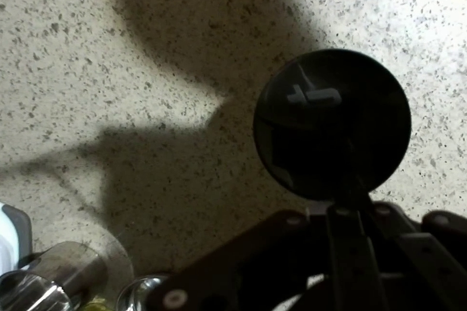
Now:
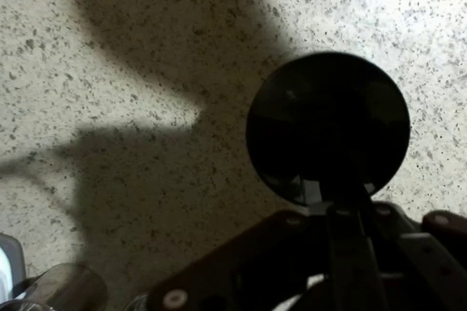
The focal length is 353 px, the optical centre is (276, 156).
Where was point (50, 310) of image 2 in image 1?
[52, 284]
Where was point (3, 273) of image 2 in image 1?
[10, 246]
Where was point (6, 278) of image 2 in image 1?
[13, 251]
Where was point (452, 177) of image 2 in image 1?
[454, 187]
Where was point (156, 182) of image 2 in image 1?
[162, 169]
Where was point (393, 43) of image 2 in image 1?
[403, 49]
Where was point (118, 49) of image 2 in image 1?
[136, 38]
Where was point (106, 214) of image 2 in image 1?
[112, 197]
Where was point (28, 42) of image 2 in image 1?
[53, 25]
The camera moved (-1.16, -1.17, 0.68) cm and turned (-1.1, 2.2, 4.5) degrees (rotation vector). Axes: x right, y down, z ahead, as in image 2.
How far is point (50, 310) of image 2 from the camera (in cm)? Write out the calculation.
Same point in image 1: (52, 284)
Lens distortion: small
With the camera's turn undone = (52, 284) rotated by (1.1, -2.2, -4.5) degrees = (45, 297)
Shift in y = 297 − 310 = -13 px
Pixels from centre = 297 − 156 = 141 px
Depth = (focal length × move down − pixels from centre × move ahead) / shift = (353 × (-1.17) − 141 × 0.68) / (-13) = (-413.01 − 95.88) / (-13) = -508.89 / (-13) = 39.1 cm
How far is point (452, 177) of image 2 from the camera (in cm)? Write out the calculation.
Same point in image 1: (454, 187)
Lens distortion: small
With the camera's turn undone = (454, 187) rotated by (1.1, -2.2, -4.5) degrees = (439, 166)
Shift in x = 439 − 452 = -13 px
Pixels from centre = 439 − 276 = 163 px
Depth = (focal length × move right − pixels from centre × move ahead) / shift = (353 × (-1.16) − 163 × 0.68) / (-13) = (-409.48 − 110.84) / (-13) = -520.32 / (-13) = 40.0 cm
